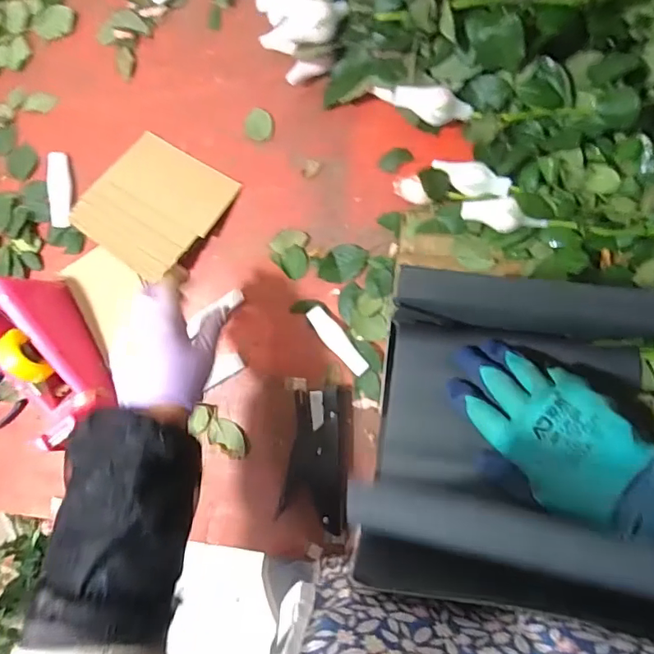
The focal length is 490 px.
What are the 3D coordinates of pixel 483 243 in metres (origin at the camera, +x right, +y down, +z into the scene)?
(0.161, -0.086, 0.506)

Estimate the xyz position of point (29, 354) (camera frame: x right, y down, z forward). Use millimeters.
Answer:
(-301, 28, 499)

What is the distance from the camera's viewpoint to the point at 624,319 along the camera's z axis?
44.9 cm

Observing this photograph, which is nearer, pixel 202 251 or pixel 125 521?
pixel 125 521

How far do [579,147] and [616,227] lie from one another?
0.287 ft

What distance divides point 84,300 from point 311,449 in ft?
1.019

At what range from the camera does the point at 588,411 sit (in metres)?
0.354

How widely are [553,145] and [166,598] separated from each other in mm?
526

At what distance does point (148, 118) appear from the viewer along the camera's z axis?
590mm

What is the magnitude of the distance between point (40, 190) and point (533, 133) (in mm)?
566

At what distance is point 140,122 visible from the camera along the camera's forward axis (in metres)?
0.590

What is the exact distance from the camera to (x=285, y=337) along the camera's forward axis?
54.9 cm

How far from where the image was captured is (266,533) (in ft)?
1.773

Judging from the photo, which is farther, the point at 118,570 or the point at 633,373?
the point at 633,373

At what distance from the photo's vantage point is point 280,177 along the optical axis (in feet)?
1.854

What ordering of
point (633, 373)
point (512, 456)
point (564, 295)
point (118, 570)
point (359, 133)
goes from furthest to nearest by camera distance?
point (359, 133) → point (564, 295) → point (633, 373) → point (512, 456) → point (118, 570)

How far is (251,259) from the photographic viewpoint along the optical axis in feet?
1.844

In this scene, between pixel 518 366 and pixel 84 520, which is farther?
pixel 518 366

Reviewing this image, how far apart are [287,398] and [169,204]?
0.250 metres

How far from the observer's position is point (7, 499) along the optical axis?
1.959 ft

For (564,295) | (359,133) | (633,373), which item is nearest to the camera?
(633,373)

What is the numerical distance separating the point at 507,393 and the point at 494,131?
27.1cm

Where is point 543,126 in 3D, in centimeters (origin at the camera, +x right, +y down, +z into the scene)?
(22.5, -20.9, 51.1)
